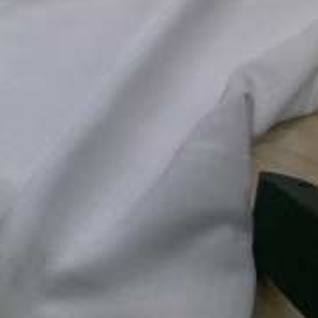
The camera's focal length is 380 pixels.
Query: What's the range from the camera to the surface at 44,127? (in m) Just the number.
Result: 0.133
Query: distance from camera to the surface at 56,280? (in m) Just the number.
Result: 0.087
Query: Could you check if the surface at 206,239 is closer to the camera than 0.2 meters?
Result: yep
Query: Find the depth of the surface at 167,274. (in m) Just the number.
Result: 0.093
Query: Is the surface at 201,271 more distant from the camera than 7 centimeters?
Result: yep
